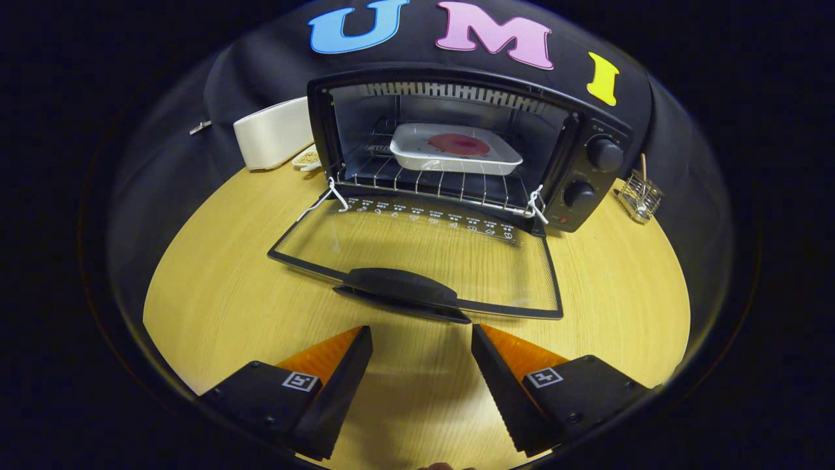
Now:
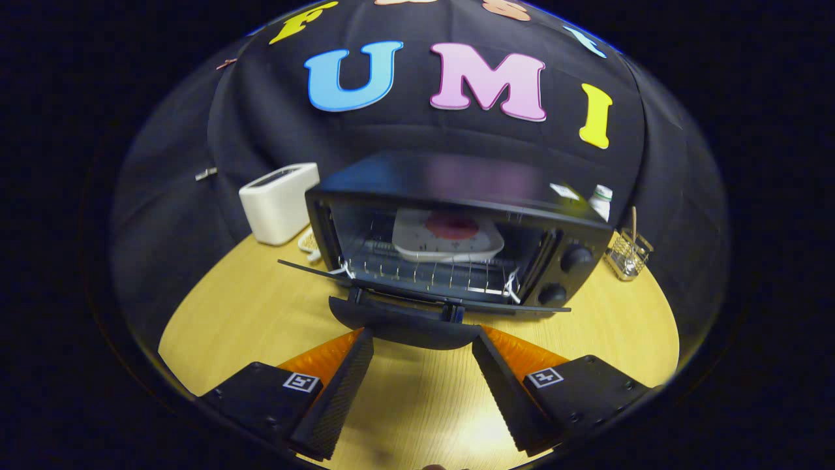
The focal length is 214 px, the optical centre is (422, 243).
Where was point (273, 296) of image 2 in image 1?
[256, 223]
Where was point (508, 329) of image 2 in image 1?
[526, 251]
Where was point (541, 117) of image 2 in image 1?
[549, 67]
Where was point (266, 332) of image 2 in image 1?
[244, 262]
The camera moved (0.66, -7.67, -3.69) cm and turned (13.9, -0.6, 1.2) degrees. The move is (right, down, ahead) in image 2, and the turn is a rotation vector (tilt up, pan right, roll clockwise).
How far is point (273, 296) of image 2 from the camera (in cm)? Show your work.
Match in image 1: (256, 223)
Lens distortion: too large to triangulate
Depth ≈ 30.7 cm
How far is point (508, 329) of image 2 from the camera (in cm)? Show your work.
Match in image 1: (526, 251)
Lens distortion: too large to triangulate
Depth ≈ 26.4 cm
